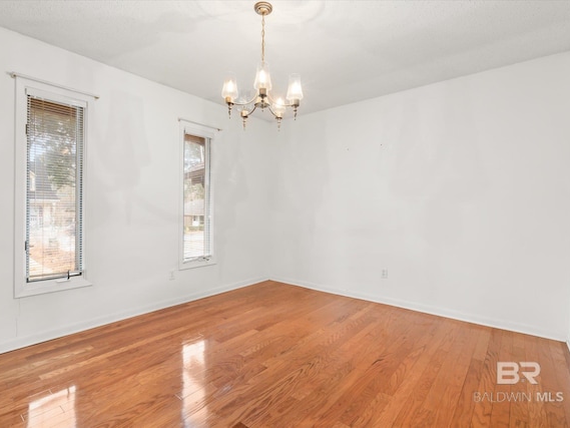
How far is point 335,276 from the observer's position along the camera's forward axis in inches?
188

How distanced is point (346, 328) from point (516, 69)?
329 centimetres

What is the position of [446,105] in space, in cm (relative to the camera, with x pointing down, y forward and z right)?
(-130, 380, 194)

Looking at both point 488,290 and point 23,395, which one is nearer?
point 23,395

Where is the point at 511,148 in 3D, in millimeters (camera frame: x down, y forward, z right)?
(-695, 3389, 2413)

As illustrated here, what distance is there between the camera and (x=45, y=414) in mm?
1863

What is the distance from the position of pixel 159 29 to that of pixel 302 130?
284 cm

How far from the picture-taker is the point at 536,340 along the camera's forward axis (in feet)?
10.3

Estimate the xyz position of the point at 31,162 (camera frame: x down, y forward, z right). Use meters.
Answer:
(-0.48, 2.84, -2.37)

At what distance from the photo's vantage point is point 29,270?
9.35 feet

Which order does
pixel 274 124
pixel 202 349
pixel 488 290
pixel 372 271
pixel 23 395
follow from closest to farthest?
pixel 23 395 < pixel 202 349 < pixel 488 290 < pixel 372 271 < pixel 274 124

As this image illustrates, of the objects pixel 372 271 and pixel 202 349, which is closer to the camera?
pixel 202 349

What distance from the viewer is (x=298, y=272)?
5231 mm

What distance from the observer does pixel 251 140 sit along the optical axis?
16.9 ft

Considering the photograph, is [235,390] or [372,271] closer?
[235,390]

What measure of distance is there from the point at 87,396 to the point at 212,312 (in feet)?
5.84

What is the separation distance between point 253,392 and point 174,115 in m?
3.38

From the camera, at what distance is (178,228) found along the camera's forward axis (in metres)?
4.09

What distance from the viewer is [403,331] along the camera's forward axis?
10.8 ft

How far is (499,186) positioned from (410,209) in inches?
38.4

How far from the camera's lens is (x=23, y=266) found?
9.14 ft

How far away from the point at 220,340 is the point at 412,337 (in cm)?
190

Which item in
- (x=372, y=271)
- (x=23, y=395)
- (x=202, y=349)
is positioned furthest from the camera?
(x=372, y=271)
